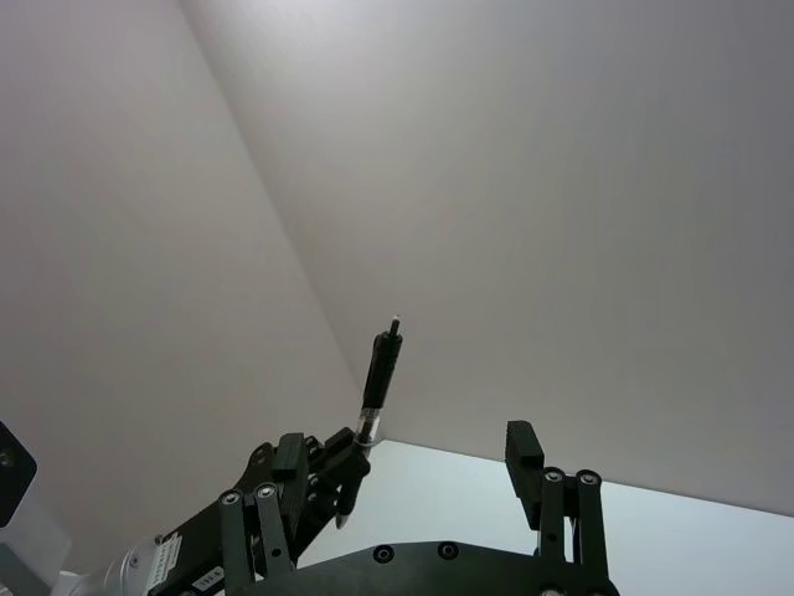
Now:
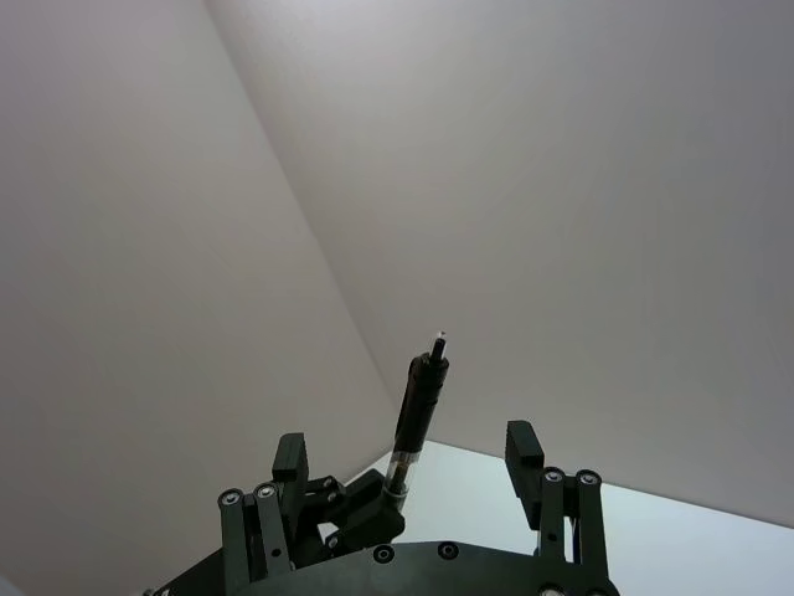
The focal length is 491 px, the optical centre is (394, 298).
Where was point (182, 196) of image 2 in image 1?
[169, 210]
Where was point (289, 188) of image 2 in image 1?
[270, 203]
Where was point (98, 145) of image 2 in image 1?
[90, 161]
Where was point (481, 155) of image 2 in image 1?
[445, 177]
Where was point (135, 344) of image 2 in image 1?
[122, 349]
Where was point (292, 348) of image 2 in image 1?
[271, 354]
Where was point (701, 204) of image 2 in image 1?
[623, 222]
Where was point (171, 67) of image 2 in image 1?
[160, 89]
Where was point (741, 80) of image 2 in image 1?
[646, 123]
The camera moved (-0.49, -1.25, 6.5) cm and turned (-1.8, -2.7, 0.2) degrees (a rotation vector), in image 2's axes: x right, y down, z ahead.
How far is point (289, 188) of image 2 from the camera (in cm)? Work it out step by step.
Match in image 1: (270, 203)
Lens distortion: small
With the camera's turn undone = (270, 203) rotated by (1.8, 2.7, -0.2) degrees = (293, 188)
Shift in x = 293 - 289 = 4 px, too small to triangulate
Depth ≈ 100.2 cm
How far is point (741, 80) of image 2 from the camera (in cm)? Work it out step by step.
Match in image 1: (646, 123)
Lens distortion: small
With the camera's turn undone = (646, 123) rotated by (1.8, 2.7, -0.2) degrees = (679, 100)
Shift in x = 679 - 741 = -62 px
Pixels from centre = 679 - 394 = 285 px
Depth = (focal length · move right - pixels from centre · move ahead) / shift = (491 · (-0.49) - 285 · 6.5) / (-62) = (-240.59 - 1852.5) / (-62) = -2093.09 / (-62) = 33.8 cm
